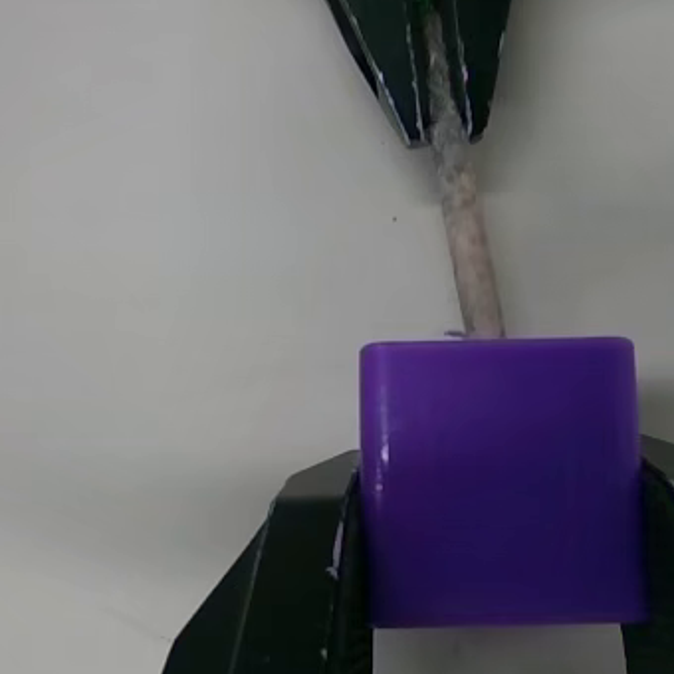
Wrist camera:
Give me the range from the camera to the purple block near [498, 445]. 79 mm.
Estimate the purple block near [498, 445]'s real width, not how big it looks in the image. 28 mm.
